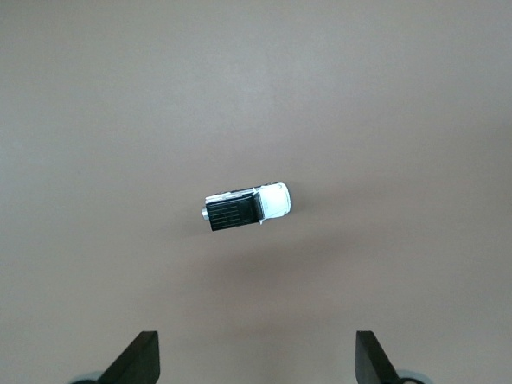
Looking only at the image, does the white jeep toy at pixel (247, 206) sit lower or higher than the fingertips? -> Higher
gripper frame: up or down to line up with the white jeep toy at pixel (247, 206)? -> Up
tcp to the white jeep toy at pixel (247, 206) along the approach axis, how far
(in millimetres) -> 305mm
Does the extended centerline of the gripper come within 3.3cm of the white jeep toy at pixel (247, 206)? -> Nope
